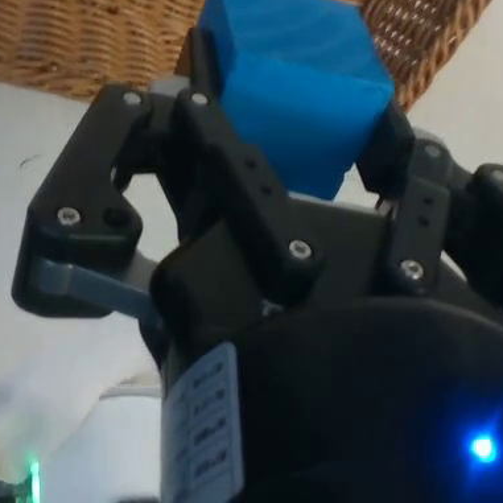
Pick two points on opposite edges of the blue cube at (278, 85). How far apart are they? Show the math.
Real size: about 4.2 cm
Opposite edges: (220, 70), (380, 113)
Apparent size = sqrt((380 - 220)^2 + (113 - 70)^2) = 166 px
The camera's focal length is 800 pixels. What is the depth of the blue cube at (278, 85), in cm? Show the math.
Distance = focal length * real size / apparent size = 800 * 4.2 / 166 = 20.2 cm
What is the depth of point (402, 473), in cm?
9.8
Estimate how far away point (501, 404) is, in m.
0.11
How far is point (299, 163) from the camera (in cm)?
21.5
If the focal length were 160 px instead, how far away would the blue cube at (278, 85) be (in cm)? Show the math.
Distance = focal length * real size / apparent size = 160 * 4.2 / 166 = 4.0 cm
